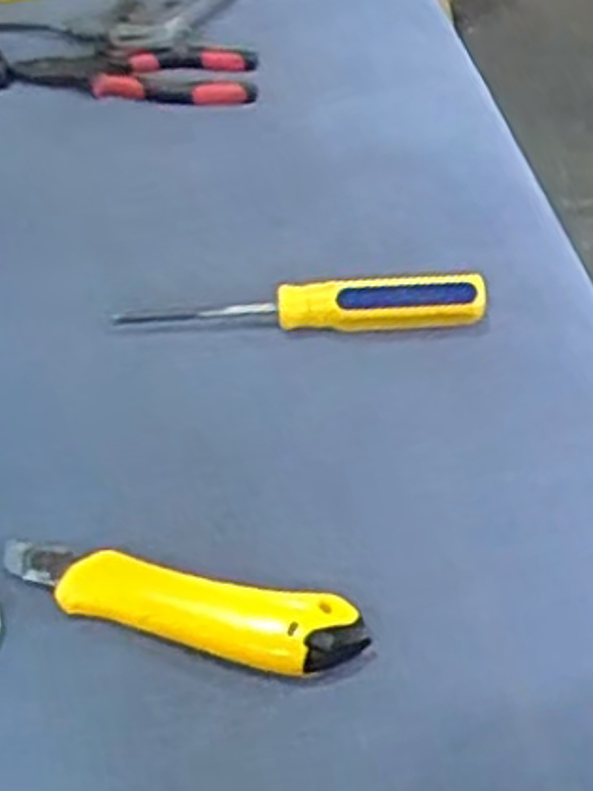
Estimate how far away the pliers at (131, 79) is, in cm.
81.2
